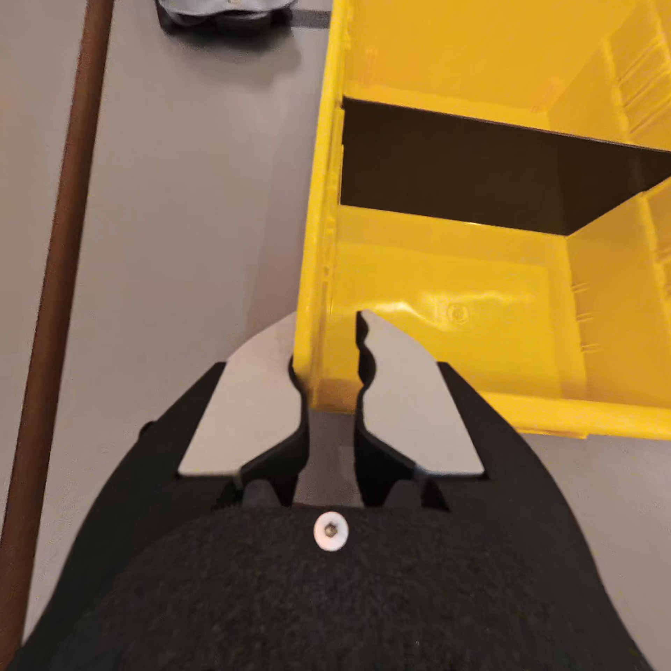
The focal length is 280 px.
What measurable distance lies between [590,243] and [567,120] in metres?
0.114

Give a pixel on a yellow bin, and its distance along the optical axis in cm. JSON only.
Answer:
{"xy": [454, 276], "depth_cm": 20.7}

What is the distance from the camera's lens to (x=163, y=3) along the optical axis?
221 mm

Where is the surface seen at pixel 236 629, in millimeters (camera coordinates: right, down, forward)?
(-14, 41, 39)

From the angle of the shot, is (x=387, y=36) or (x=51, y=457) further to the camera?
(x=387, y=36)

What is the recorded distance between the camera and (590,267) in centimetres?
20.2

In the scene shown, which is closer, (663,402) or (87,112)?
(663,402)

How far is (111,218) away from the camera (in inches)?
7.81

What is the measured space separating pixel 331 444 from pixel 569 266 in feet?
0.732

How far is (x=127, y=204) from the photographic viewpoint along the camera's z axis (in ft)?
0.663

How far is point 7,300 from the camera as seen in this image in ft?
0.613

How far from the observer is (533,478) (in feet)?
0.199

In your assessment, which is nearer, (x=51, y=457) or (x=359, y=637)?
(x=359, y=637)

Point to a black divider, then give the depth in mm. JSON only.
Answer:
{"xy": [471, 170], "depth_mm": 175}

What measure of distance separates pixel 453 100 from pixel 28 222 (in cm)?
35.0

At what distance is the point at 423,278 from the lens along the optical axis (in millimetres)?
205

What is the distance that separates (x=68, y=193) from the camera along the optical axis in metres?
0.211

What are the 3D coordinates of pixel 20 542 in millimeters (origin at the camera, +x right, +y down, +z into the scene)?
(-172, 113, 153)

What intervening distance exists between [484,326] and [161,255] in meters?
0.231
